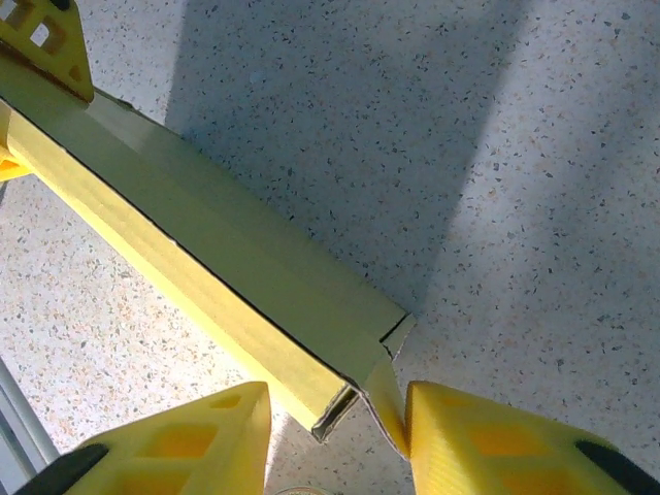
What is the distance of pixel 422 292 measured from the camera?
0.764 ft

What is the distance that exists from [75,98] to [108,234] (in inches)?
2.66

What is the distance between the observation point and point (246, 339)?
109 mm

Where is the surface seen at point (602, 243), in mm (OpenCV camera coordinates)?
(144, -4, 213)

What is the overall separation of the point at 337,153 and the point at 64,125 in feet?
0.497

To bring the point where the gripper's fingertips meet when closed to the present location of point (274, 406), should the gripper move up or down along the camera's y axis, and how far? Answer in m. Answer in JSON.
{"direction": "down", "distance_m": 0.060}

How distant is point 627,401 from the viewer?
20.4cm

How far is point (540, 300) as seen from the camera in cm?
21.7

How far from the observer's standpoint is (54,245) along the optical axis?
0.300 m

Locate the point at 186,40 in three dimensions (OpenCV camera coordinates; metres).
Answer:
(-0.104, -0.152, 0.288)

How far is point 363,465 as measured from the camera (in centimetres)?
23.2

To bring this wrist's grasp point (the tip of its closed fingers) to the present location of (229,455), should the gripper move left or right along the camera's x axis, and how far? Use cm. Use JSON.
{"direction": "left", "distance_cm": 1.7}

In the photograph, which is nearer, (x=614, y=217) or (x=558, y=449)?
(x=558, y=449)

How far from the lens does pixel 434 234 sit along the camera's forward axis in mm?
234

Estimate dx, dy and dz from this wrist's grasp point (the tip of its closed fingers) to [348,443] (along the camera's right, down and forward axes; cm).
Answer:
(0.8, 7.8, 14.2)

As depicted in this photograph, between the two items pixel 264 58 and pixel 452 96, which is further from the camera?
pixel 264 58

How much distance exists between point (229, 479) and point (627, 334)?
0.222 m

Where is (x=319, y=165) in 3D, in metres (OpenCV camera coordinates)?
(-0.008, -0.054, 0.255)

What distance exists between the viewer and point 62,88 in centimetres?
15.3

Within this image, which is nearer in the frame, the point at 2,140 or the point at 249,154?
the point at 2,140

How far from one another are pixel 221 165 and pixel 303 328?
0.193 meters

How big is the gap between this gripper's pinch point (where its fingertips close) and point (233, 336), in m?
0.035

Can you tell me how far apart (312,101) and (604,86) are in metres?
0.167

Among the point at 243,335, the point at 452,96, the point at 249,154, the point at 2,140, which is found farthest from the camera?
the point at 249,154

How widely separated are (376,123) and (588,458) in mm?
219

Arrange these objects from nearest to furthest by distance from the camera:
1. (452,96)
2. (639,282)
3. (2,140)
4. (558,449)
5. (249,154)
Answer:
(558,449)
(2,140)
(639,282)
(452,96)
(249,154)

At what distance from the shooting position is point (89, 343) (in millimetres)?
284
